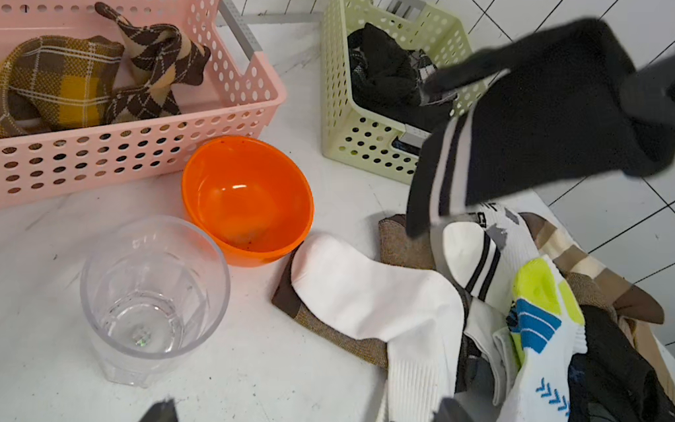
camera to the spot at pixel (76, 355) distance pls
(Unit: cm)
28.7cm
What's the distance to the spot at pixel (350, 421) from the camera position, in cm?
36.1cm
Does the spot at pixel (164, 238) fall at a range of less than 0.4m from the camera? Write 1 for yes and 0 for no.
1
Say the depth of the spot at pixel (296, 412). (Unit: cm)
34.4cm
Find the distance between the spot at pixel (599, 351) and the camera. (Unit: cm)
45.1cm
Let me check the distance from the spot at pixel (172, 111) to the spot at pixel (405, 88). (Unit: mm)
266mm
